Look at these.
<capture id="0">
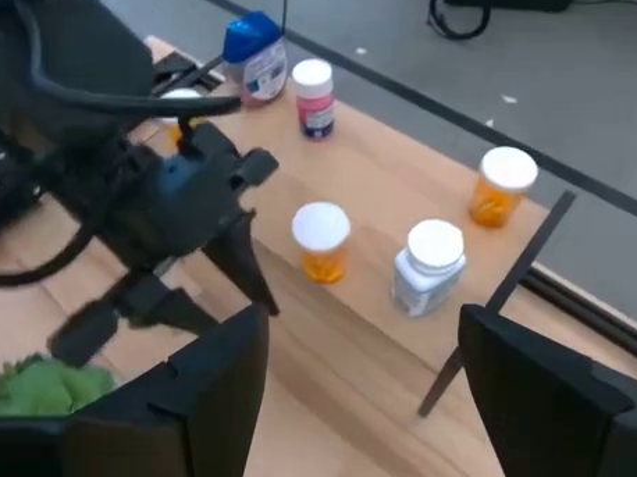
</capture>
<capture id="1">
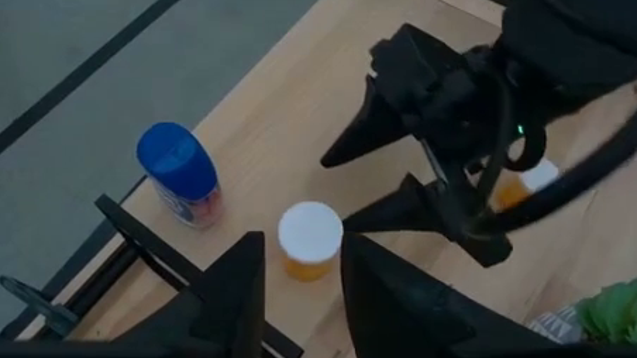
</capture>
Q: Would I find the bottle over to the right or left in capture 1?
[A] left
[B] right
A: [A] left
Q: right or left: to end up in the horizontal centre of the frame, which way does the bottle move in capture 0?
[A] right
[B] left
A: [B] left
